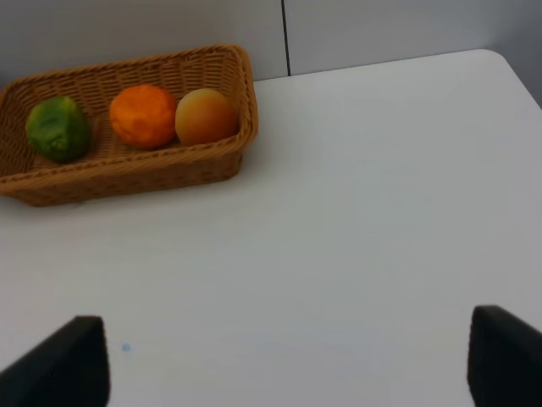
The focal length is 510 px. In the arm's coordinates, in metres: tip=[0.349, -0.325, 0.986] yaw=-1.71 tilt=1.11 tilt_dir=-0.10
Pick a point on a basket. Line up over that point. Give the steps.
Basket: pixel (128, 174)
Going straight down, the gripper lands: below the image
Error right in the image ~ -0.165 m
Error up in the image ~ 0.304 m
Image right, in the arm's axes = (cos(yaw), sin(yaw)) = (cos(-1.71), sin(-1.71)) = (-0.139, -0.990)
Image up, in the arm's axes = (-sin(yaw), cos(yaw)) = (0.990, -0.139)
Move = error right * image right + error up * image up = -0.165 * (-0.139, -0.990) + 0.304 * (0.990, -0.139) = (0.324, 0.121) m
Target = tip + move = (0.349, -0.325) + (0.324, 0.121) = (0.673, -0.204) m
Length of the move = sqrt(0.324**2 + 0.121**2) = 0.346 m
Lined up before the move (within 0.02 m)? 0.346 >= 0.02, so no
